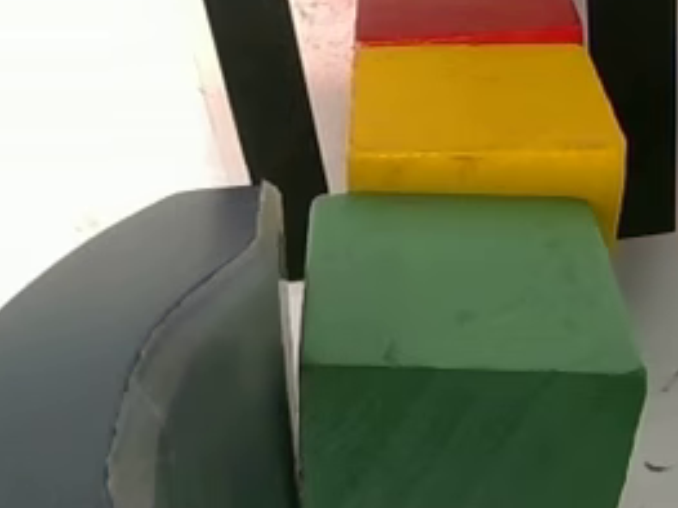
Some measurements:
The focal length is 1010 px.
Where in the image do you see the green cube, and how far from the camera (in centimeters)? Not visible? Then just say "null".
column 465, row 470, 12.0 centimeters
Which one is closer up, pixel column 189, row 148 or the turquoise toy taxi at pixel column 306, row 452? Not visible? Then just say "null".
null
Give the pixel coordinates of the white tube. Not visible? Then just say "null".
null
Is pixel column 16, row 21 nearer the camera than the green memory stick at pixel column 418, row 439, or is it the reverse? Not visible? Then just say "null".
null
